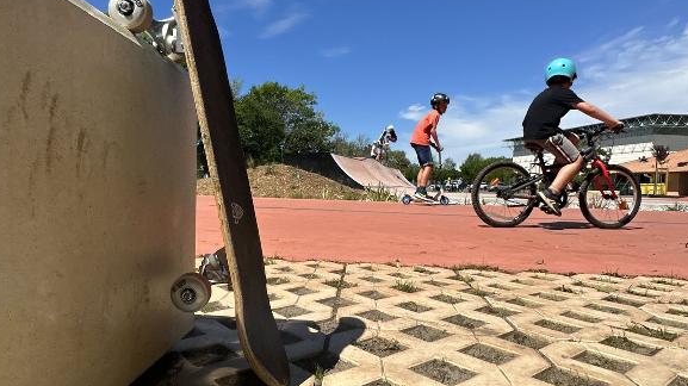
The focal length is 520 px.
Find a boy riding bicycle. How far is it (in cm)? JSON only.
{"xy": [550, 128], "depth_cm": 393.6}
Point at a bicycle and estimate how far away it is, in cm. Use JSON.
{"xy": [589, 190], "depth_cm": 431.9}
